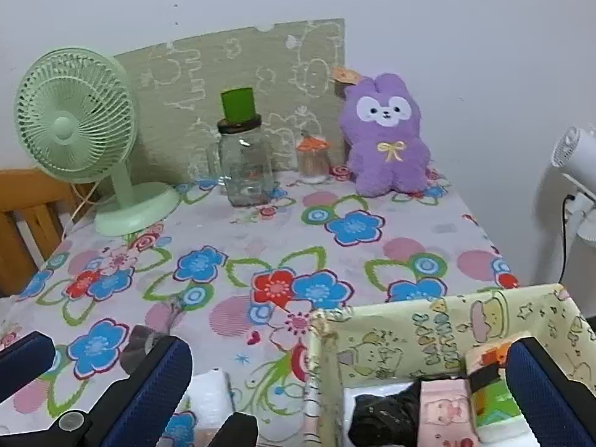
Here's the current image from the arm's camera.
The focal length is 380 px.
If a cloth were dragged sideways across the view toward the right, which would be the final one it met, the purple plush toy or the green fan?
the purple plush toy
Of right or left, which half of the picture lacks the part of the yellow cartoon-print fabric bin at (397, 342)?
left
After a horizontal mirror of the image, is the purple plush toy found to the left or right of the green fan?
left
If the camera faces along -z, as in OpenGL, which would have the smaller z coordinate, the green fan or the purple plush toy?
the purple plush toy
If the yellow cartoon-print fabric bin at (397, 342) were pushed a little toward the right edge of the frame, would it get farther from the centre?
yes
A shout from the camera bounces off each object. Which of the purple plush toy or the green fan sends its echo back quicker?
the green fan
